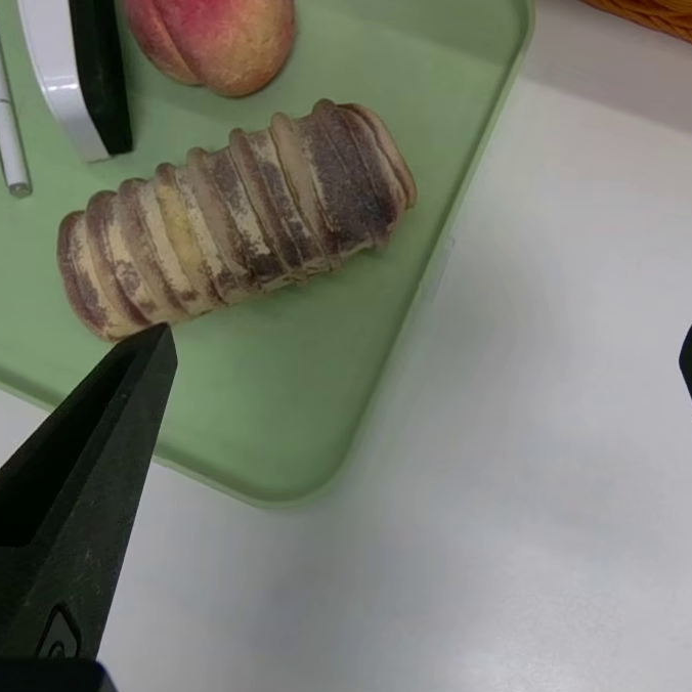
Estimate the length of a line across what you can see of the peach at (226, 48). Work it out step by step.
Physical span ≈ 6.3 cm
Endpoints: (141, 48), (290, 48)
Span in the image = 290 − 141 = 149 px
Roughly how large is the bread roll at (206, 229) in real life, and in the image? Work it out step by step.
Physical span ≈ 14.7 cm
Endpoints: (63, 285), (400, 155)
Span in the image = √((400 − 63)² + (285 − 155)²) = 361 px
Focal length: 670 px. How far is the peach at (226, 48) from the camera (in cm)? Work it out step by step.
Depth = focal length × physical span / span in the image = 670 × 6.3 / 149 = 28.3 cm
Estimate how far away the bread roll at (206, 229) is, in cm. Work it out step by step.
Depth = focal length × physical span / span in the image = 670 × 14.7 / 361 = 27.3 cm
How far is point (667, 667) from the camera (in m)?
0.264
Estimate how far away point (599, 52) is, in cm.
30.5
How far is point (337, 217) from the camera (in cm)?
26.5
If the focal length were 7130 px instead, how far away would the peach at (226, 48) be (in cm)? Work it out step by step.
Depth = focal length × physical span / span in the image = 7130 × 6.3 / 149 = 301.5 cm
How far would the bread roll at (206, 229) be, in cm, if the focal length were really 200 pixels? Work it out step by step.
Depth = focal length × physical span / span in the image = 200 × 14.7 / 361 = 8.1 cm
